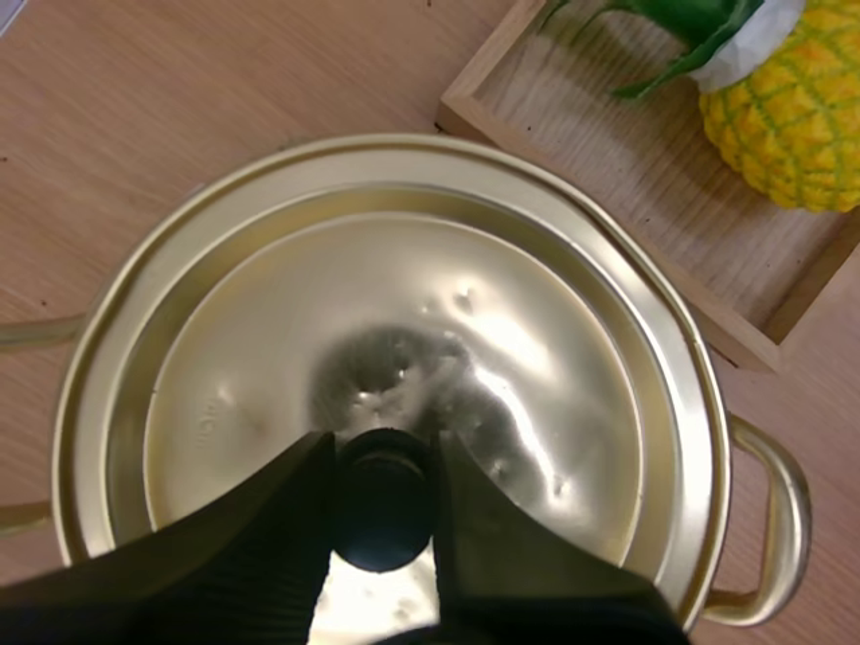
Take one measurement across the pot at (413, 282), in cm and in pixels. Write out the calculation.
True span ≈ 17.8 cm
Edge pixels: (18, 325), (718, 398)
Span in the image = √((718 − 18)² + (398 − 325)²) = 704 px
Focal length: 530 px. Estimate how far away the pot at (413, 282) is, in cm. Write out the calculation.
Depth = focal length × true span ÷ span in the image = 530 × 17.8 ÷ 704 = 13.4 cm
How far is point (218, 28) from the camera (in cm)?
19.8
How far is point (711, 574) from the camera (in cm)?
13.2
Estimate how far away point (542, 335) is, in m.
0.14
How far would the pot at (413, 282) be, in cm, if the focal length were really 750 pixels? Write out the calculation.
Depth = focal length × true span ÷ span in the image = 750 × 17.8 ÷ 704 = 19.0 cm
